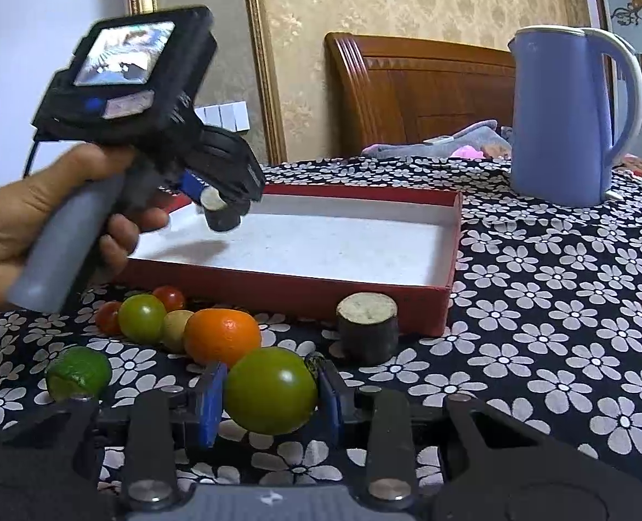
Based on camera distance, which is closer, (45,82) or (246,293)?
(246,293)

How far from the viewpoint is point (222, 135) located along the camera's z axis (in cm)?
23.3

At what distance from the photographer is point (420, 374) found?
0.203 m

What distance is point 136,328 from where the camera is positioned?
242mm

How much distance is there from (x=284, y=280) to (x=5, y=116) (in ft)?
3.622

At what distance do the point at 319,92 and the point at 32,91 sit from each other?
91.2cm

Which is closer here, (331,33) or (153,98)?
(153,98)

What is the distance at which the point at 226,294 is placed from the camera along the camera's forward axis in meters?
0.281

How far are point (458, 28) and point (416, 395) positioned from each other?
6.010 ft

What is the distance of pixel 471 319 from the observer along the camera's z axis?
249 mm

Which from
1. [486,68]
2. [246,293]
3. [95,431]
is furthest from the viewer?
[486,68]

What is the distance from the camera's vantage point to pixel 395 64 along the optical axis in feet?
4.377

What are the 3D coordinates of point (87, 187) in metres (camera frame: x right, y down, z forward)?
(-0.117, -0.039, 0.182)

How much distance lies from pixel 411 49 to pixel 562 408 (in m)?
1.508

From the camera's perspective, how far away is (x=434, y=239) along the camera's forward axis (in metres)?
0.363

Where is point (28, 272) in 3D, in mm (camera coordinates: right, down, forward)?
(-142, 5, 164)

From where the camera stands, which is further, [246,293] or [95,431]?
[246,293]

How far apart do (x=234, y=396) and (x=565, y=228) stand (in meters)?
0.356

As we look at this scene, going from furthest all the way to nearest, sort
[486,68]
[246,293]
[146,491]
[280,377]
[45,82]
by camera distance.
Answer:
1. [486,68]
2. [45,82]
3. [246,293]
4. [280,377]
5. [146,491]

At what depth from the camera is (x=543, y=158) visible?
458mm

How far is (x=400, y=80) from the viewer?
1344 millimetres

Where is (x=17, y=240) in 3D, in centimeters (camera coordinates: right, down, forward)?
(-15.0, -1.1, 16.3)

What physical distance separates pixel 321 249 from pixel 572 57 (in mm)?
397
